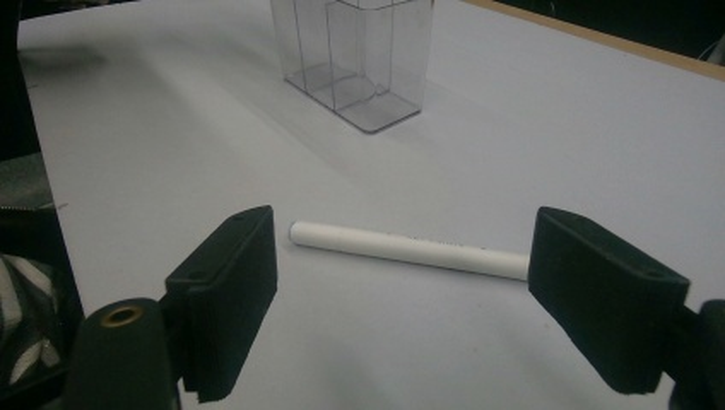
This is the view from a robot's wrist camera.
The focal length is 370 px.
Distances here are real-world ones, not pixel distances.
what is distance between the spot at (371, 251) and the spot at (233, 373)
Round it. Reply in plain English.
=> I'd say 0.13 m.
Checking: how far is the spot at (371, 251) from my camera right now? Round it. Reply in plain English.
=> Around 0.19 m.
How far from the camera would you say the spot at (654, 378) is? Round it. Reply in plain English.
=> The depth is 0.07 m.
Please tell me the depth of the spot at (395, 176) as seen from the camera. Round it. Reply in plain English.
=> 0.24 m, roughly.
